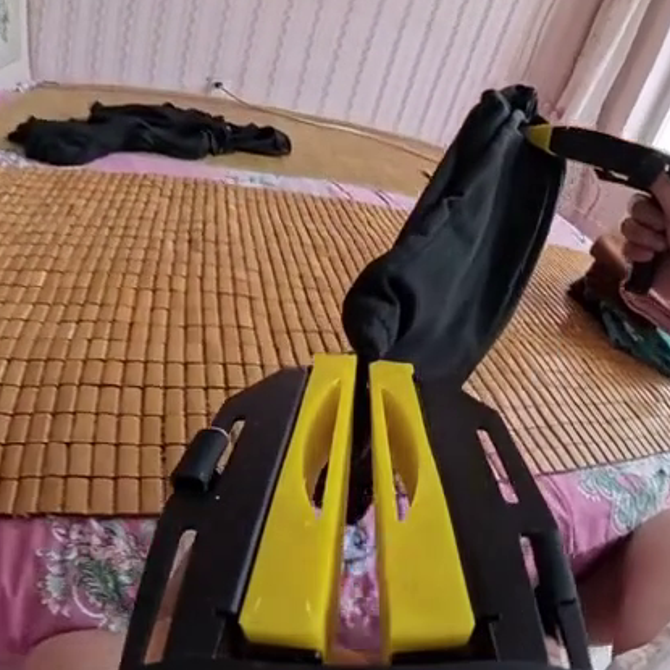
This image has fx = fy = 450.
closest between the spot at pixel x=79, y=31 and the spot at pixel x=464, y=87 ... the spot at pixel x=79, y=31
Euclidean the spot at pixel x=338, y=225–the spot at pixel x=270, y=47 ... 5.0 feet
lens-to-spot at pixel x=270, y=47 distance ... 6.8 feet
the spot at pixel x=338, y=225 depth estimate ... 3.8 feet
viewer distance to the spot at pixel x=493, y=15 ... 7.0 feet
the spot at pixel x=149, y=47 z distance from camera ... 6.3 feet
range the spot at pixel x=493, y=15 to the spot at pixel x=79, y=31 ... 7.3 feet
